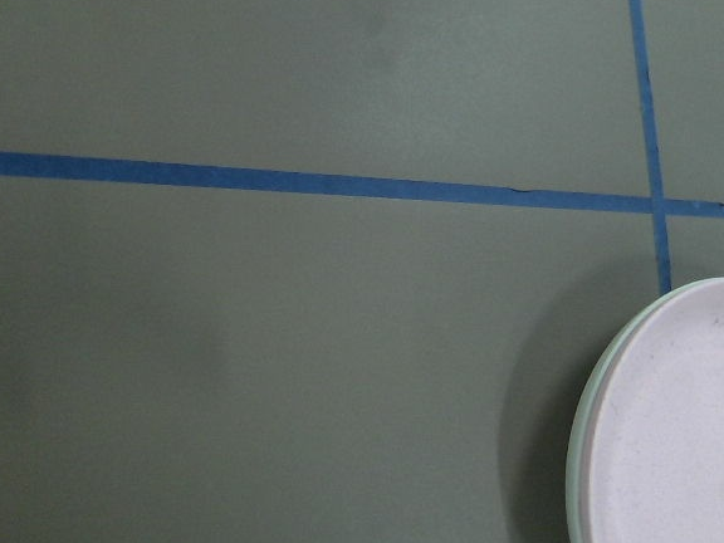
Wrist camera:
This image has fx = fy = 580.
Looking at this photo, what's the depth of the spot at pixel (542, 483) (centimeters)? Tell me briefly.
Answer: The spot at pixel (542, 483) has a depth from the camera of 29.6 cm.
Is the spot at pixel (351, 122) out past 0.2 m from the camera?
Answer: Yes
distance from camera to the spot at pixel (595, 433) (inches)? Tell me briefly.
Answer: The range from the camera to the spot at pixel (595, 433) is 10.7 in.
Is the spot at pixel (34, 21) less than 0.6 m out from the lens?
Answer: Yes
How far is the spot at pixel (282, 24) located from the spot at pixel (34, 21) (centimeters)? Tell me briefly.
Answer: The distance from the spot at pixel (282, 24) to the spot at pixel (34, 21) is 10.8 cm.
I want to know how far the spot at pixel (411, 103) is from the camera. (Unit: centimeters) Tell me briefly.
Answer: The spot at pixel (411, 103) has a depth from the camera of 30.4 cm.
